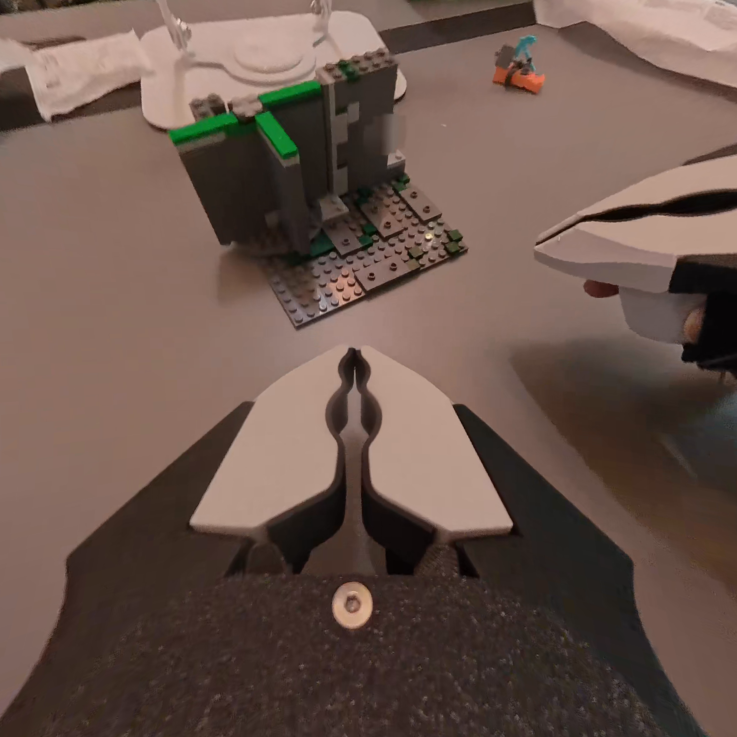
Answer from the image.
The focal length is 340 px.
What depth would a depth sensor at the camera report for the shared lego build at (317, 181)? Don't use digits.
nine inches
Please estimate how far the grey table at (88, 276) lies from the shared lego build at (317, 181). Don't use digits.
six inches
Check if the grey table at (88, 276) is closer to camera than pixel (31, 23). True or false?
true
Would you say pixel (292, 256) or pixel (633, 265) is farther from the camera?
pixel (292, 256)
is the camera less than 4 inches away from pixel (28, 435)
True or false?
false
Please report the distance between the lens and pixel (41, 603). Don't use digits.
five inches
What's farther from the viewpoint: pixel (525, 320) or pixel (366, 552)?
pixel (525, 320)
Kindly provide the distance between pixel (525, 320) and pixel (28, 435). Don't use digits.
eleven inches
